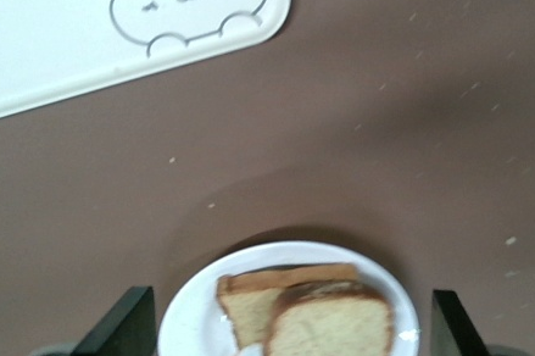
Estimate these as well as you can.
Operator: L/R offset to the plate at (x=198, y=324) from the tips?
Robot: 10.0 cm left
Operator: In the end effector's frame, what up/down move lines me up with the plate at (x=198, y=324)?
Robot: 13.6 cm down
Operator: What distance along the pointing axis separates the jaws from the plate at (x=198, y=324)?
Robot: 22.8 cm
